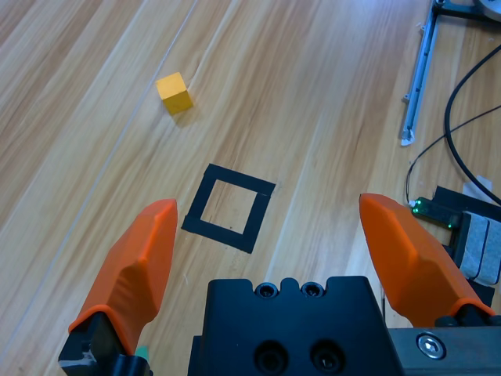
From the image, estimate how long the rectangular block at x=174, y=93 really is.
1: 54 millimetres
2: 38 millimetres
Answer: 1
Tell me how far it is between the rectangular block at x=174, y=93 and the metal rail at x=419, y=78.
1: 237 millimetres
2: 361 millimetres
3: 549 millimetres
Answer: 2
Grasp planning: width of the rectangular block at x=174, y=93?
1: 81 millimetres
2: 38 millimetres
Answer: 2
